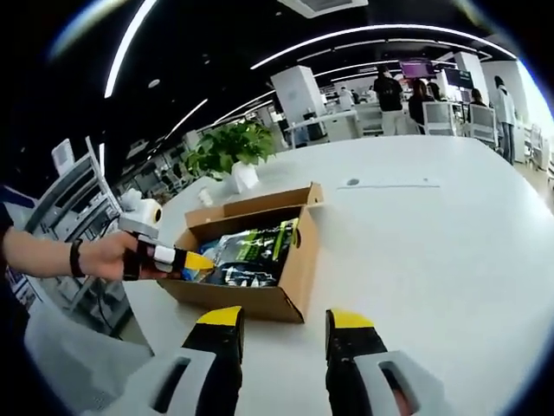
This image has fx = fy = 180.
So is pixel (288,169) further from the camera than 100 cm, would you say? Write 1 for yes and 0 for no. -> 0
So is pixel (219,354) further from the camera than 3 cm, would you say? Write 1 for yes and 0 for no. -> 1
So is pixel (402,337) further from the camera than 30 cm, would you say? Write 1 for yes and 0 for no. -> 0
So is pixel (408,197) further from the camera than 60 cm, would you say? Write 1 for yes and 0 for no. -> 0
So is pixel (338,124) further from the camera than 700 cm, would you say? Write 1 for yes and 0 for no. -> 0
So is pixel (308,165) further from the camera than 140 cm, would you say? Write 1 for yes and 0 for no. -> 0
